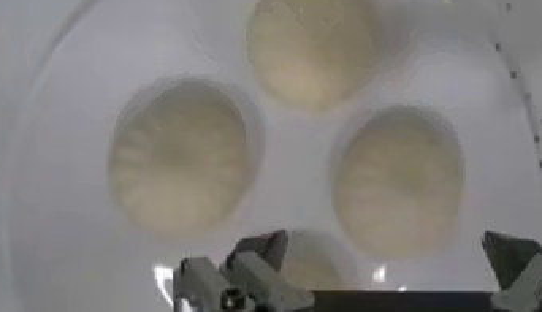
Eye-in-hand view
From the lens, the baozi at (398, 178) is about 32 cm away.
Seen from the camera, point (140, 254) lies at a depth of 33 cm.
The actual distance between point (140, 254) and the baozi at (398, 178) is close to 16 cm.
